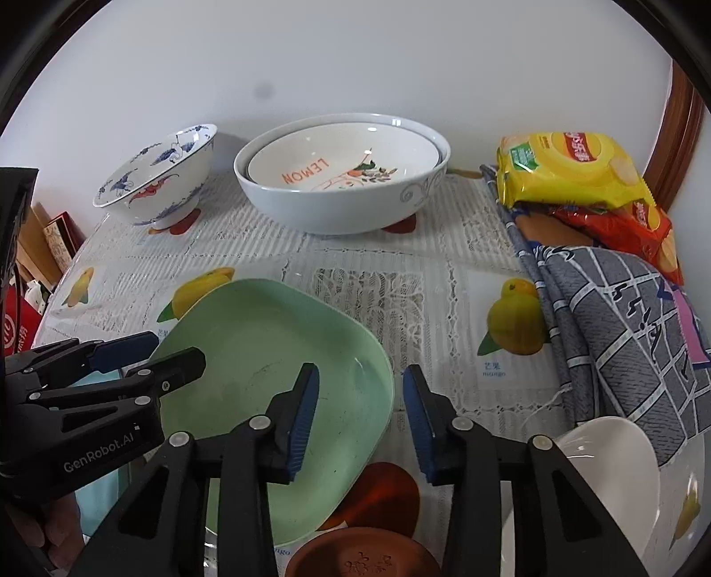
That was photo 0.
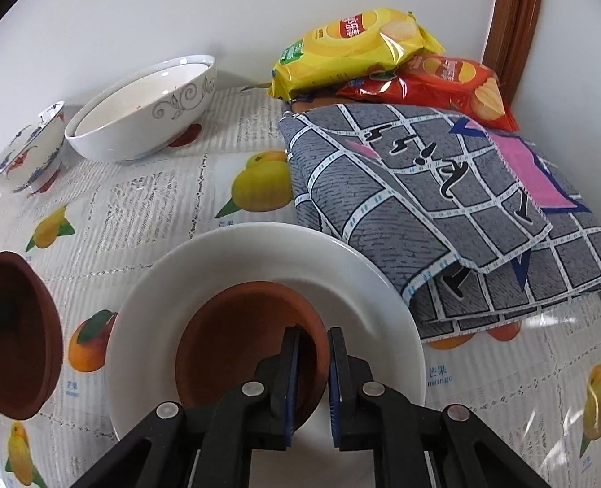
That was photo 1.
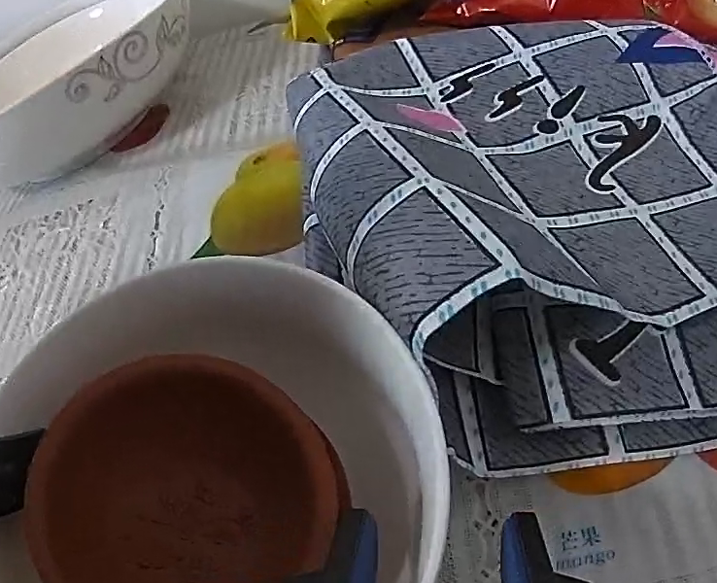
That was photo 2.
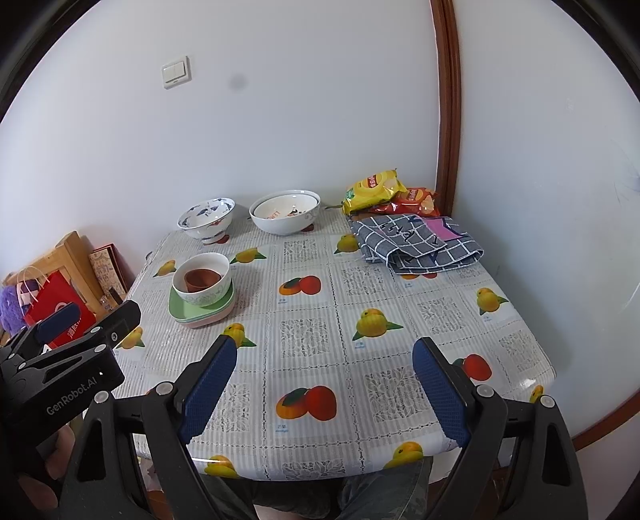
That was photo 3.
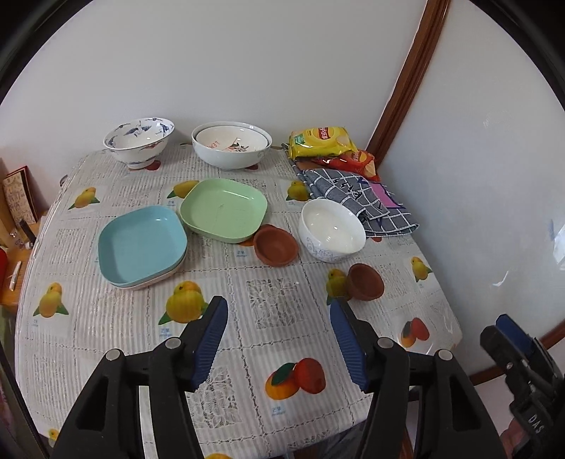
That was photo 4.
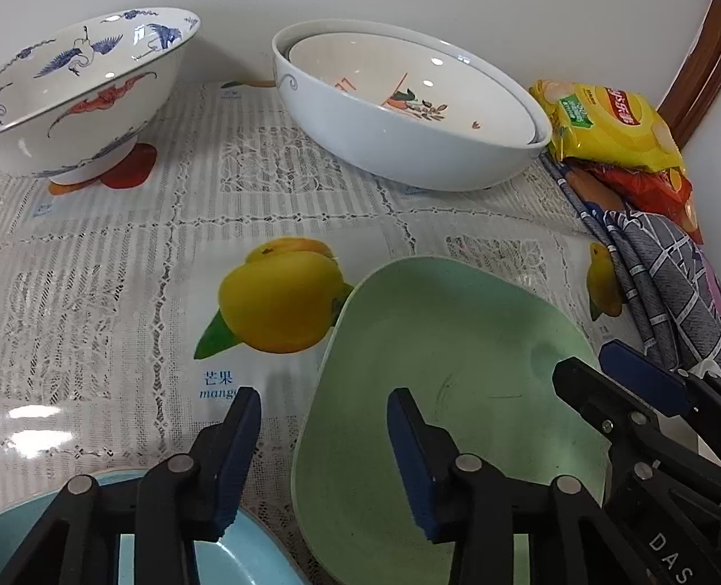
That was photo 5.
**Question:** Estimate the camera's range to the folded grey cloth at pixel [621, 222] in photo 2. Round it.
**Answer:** Somewhere near 17 cm.

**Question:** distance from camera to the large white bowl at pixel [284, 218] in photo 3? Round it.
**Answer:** About 57 cm from the camera.

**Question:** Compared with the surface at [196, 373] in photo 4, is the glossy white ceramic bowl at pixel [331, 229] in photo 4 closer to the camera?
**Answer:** no

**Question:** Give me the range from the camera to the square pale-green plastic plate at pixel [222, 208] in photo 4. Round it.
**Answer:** It's roughly 39 cm from the lens.

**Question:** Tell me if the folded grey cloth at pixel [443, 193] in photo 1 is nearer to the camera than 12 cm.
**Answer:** no

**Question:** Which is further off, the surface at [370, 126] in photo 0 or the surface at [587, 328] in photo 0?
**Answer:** That's the surface at [370, 126] in photo 0.

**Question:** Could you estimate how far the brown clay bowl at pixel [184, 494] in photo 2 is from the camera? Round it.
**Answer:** About 13 cm from the camera.

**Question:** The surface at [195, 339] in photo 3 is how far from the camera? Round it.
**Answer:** Roughly 40 cm from the viewpoint.

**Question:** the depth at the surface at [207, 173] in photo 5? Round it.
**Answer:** 19 cm, roughly.

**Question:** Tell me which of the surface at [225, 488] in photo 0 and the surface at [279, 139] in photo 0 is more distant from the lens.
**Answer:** The surface at [279, 139] in photo 0, it's more distant.

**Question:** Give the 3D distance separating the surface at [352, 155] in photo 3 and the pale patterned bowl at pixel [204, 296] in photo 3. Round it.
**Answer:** approx 58 cm

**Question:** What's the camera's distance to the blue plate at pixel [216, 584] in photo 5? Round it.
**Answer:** I'd say 8 cm.

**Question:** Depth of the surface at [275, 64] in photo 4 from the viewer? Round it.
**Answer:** Roughly 43 cm from the viewpoint.

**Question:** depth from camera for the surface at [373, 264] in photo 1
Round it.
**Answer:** Its depth is about 10 cm.

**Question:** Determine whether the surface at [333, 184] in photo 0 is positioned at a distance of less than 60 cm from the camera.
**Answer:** yes

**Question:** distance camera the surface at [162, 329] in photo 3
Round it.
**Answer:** About 41 cm.

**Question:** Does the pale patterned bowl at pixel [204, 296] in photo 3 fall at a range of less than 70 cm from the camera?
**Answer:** yes

